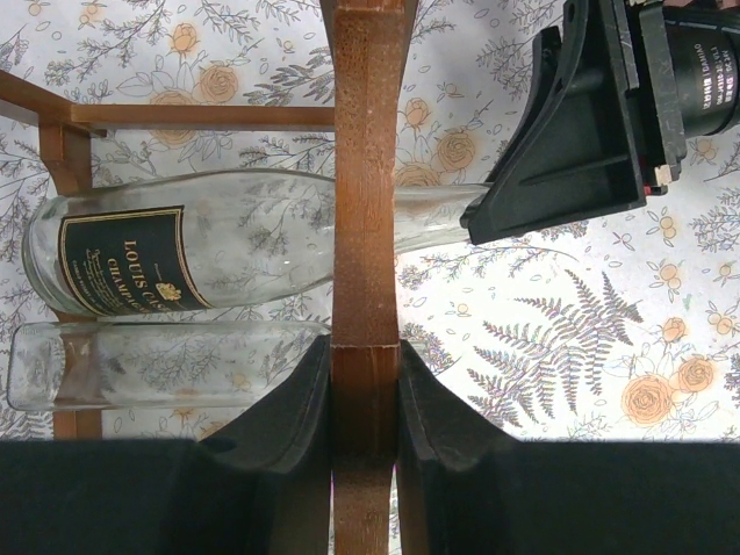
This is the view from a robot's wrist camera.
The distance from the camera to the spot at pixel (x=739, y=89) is 0.229 m.
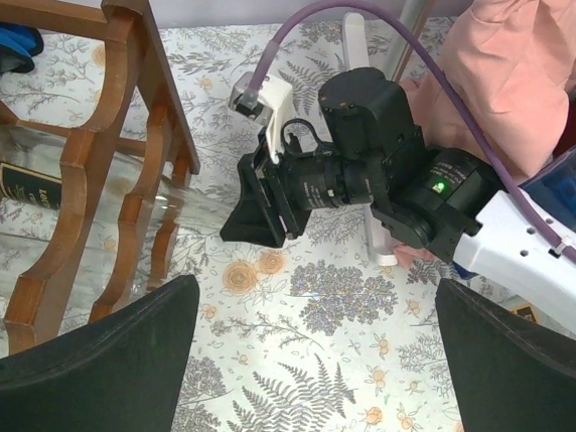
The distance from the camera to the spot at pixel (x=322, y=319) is 0.509 m.
